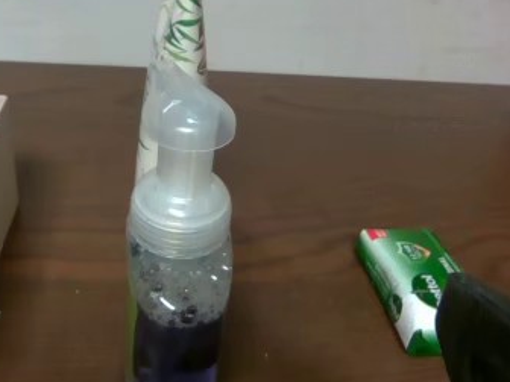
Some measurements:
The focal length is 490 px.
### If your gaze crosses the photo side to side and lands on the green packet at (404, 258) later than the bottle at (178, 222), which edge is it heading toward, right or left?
Right.

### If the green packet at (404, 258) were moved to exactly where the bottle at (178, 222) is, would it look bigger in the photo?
Yes.

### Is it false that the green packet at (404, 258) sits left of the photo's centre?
Yes.

